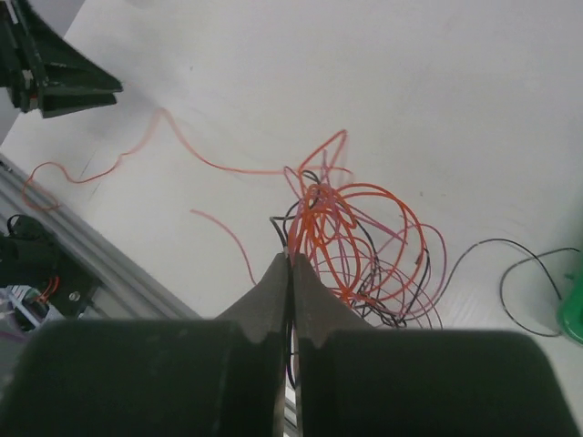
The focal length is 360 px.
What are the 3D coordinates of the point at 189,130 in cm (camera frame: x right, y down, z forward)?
(-15.0, -12.0, 49.5)

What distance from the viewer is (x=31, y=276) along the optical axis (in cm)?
47.2

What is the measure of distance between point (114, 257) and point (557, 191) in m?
0.534

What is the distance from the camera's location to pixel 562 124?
0.367 meters

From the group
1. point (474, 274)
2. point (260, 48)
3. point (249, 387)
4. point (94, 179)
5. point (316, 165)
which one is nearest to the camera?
point (249, 387)

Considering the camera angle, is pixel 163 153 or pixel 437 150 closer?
pixel 437 150

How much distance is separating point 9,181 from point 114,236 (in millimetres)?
253

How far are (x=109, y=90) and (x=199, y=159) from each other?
13.1 centimetres

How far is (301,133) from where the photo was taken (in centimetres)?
44.6

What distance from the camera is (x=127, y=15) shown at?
578 millimetres

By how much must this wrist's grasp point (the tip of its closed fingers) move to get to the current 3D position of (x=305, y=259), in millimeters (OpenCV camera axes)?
(5, -2, -14)

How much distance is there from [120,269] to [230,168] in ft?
0.672

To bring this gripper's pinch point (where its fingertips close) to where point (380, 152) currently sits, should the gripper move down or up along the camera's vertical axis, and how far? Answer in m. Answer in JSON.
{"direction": "up", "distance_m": 0.092}

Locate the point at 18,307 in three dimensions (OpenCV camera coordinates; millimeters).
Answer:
(-419, 136, 527)

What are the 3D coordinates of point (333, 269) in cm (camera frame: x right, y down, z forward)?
(4.1, 5.8, 40.1)

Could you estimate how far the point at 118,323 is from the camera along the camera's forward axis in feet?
0.111

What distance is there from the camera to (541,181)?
361mm

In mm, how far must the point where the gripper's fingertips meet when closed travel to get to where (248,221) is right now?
298

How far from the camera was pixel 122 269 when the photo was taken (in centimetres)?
48.2

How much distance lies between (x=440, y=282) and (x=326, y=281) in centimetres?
11.9

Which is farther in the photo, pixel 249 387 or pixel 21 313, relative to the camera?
pixel 21 313

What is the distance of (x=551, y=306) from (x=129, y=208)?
0.510 metres

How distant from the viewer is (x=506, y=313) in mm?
347

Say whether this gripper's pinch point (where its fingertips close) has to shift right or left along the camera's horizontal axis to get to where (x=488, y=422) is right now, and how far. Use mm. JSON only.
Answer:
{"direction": "right", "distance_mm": 17}

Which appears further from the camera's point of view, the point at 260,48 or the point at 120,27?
the point at 120,27

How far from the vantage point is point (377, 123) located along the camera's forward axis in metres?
0.421

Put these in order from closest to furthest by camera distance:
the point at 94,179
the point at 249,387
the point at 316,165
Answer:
the point at 249,387 < the point at 316,165 < the point at 94,179
